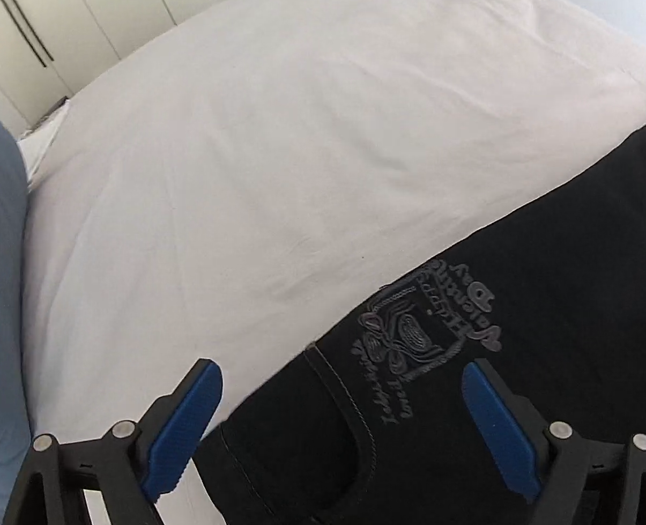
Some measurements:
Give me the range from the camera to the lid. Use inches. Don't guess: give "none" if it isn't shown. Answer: none
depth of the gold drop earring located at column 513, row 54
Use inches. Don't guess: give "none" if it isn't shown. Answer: none
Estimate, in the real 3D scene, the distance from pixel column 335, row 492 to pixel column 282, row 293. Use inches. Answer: Around 6 inches.
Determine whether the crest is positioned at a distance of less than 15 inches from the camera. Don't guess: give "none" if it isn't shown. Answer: Yep.
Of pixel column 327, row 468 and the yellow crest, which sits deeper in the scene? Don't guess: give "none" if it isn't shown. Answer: none
